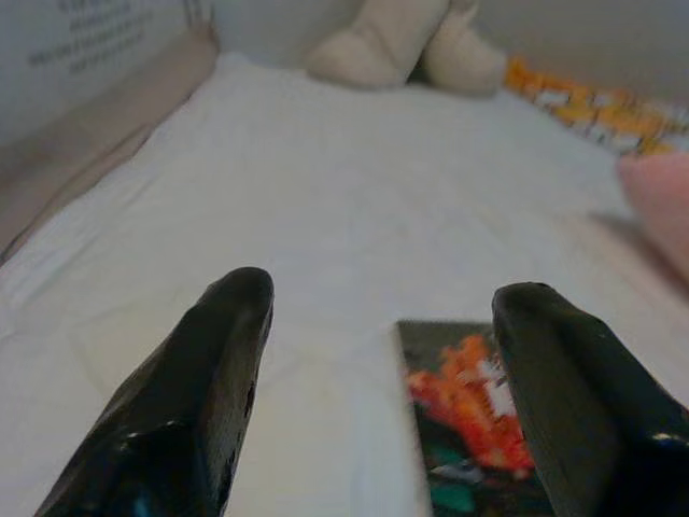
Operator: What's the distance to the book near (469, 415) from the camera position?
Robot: 27.2 cm
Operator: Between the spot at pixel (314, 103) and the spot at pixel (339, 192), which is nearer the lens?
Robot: The spot at pixel (339, 192)
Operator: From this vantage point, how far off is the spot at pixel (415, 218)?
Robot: 49.8 cm
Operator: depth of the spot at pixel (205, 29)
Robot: 99.3 cm
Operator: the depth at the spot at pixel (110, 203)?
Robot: 43.7 cm
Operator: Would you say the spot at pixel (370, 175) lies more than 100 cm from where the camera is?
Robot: No
